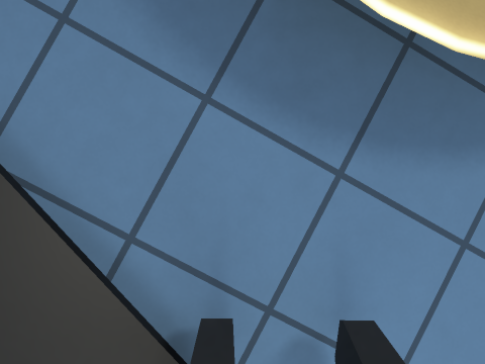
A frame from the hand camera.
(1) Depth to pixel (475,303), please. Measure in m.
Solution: 0.113
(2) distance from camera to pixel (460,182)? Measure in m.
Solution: 0.113
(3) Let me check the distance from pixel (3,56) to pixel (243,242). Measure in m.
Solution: 0.063
